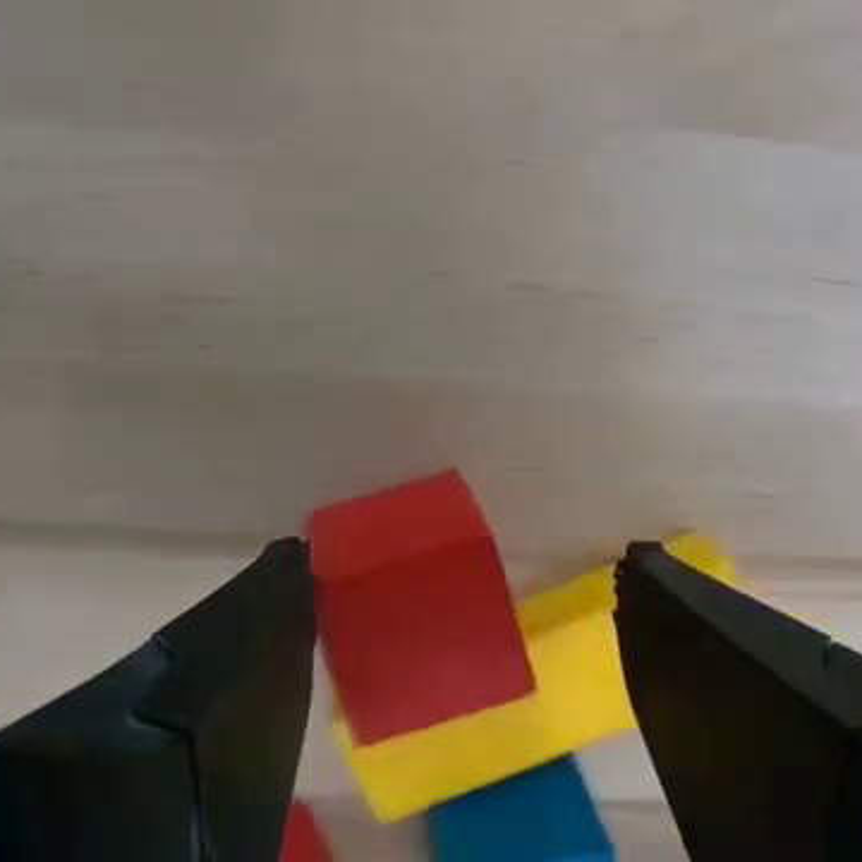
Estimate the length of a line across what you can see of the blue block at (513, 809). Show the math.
Physical size ≈ 3.0 cm
Edges: (429, 809), (597, 809)
Size in pixels = 597 − 429 = 168 px
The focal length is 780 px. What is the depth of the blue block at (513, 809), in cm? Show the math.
Distance = focal length × physical size / size in pixels = 780 × 3.0 / 168 = 13.9 cm
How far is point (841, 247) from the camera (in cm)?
13.7
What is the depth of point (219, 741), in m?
0.065
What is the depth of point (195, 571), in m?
0.143
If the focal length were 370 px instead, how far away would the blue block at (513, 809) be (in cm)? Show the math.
Distance = focal length × physical size / size in pixels = 370 × 3.0 / 168 = 6.6 cm
